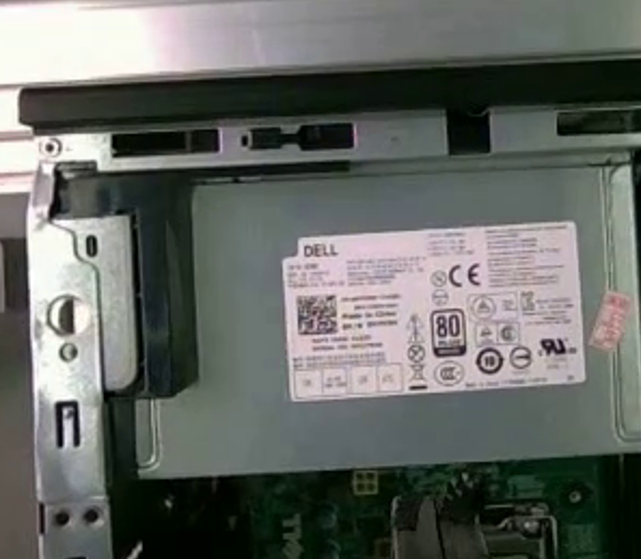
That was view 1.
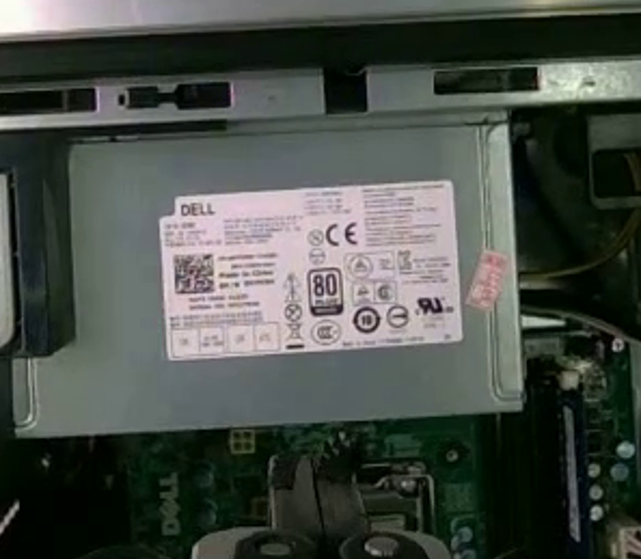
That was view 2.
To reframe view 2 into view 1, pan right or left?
left
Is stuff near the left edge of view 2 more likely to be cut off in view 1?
no
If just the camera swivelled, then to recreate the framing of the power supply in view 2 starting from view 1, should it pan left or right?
right
